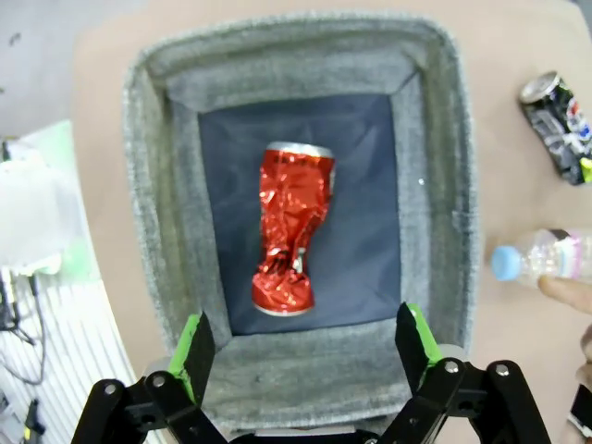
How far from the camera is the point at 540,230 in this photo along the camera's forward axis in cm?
27.7

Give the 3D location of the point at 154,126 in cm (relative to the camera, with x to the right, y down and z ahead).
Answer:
(-10.3, -7.6, 22.7)

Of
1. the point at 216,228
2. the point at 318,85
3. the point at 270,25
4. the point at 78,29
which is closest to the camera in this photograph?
the point at 270,25

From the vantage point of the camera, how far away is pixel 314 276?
0.293 metres

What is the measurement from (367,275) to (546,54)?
1.040 feet

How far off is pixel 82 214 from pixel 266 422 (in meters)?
0.381

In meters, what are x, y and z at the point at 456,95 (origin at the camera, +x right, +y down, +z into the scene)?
(0.107, -0.089, 0.194)

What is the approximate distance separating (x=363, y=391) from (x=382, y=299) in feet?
0.281

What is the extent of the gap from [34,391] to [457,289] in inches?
29.71

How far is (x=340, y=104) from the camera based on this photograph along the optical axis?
26.6 centimetres

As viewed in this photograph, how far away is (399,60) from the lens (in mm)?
242

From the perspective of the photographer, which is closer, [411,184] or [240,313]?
[411,184]

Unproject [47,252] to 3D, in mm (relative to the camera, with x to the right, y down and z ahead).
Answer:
(-344, 32, 383)

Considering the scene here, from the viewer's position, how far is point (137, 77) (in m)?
0.192

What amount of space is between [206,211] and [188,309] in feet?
0.279

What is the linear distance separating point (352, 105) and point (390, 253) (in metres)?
0.131

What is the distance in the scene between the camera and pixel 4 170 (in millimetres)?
311

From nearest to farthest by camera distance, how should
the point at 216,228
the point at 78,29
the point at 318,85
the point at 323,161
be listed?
1. the point at 323,161
2. the point at 318,85
3. the point at 216,228
4. the point at 78,29

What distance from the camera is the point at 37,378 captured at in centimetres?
47.7

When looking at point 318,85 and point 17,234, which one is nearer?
point 318,85

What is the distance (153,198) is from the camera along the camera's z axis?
21.9 cm

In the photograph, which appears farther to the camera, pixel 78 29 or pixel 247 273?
pixel 78 29

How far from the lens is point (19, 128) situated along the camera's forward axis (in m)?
1.012
